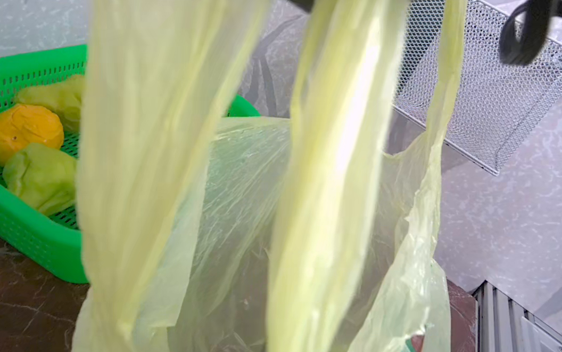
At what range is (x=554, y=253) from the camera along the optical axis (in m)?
0.61

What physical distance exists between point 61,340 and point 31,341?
2.2 cm

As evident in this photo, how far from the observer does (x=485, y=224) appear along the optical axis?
0.65 m

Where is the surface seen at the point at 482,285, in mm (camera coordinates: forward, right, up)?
(681, 381, -188)

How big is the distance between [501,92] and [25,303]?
63.4cm

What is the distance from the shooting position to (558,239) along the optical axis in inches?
23.53

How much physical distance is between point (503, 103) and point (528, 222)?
0.21 meters

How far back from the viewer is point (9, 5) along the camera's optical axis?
0.46 meters

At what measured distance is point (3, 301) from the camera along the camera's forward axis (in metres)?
0.33

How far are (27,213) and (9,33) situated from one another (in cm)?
33.5

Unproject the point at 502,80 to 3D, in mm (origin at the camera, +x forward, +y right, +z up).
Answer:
(521, 336, 137)

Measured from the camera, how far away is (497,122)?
0.54 metres

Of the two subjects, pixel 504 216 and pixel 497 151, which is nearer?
pixel 497 151

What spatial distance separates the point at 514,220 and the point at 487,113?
202 mm

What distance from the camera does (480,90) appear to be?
53.2 cm

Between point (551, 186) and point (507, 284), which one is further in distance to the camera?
point (507, 284)

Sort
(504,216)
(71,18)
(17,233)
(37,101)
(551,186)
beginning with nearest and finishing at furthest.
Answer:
(17,233), (37,101), (71,18), (551,186), (504,216)

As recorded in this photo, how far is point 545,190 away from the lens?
583 millimetres

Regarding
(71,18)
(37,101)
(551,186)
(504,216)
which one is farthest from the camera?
(504,216)

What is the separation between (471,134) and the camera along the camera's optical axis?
0.55 m

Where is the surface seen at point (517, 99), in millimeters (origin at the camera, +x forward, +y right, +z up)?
(523, 359, 110)

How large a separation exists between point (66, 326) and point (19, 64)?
281 mm

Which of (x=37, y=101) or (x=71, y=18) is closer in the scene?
(x=37, y=101)
